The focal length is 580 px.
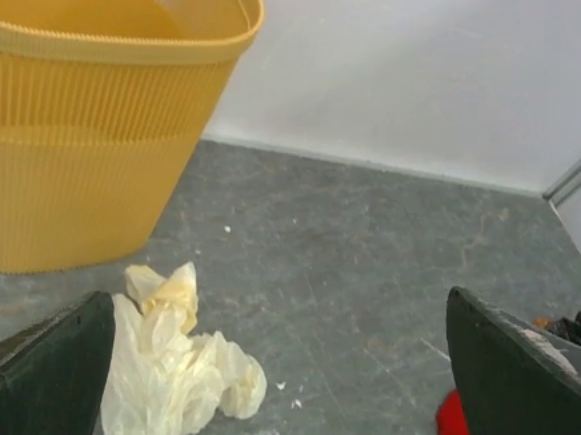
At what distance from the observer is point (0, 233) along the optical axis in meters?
0.500

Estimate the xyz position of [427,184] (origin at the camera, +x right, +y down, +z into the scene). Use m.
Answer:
(0.217, -0.053, 0.922)

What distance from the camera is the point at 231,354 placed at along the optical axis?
0.483m

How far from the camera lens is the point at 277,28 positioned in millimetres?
705

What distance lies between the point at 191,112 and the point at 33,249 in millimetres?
209

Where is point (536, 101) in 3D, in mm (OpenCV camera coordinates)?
(376, -177, 886)

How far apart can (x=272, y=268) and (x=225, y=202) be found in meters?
0.105

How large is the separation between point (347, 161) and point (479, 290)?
26.8 centimetres

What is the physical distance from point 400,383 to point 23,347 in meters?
0.607

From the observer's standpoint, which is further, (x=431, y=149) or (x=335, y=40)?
(x=431, y=149)

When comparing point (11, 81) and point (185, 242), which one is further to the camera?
point (185, 242)

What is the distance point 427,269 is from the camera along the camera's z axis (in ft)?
2.617

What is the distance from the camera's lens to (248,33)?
1.378 feet

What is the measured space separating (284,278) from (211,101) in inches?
11.10

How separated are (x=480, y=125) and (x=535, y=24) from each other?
0.176 metres

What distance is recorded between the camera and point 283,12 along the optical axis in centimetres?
69.2

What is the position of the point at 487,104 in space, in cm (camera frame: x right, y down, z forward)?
(29.5, -17.0, 87.0)

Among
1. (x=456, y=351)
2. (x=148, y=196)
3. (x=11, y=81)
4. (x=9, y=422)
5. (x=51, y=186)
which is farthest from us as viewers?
(x=148, y=196)

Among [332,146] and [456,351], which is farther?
[332,146]

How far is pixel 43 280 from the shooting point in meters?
0.564

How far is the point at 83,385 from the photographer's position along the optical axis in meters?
0.124

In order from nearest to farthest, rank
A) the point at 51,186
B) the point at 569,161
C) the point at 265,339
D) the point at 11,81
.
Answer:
the point at 11,81, the point at 51,186, the point at 265,339, the point at 569,161

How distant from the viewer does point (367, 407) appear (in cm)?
62.1
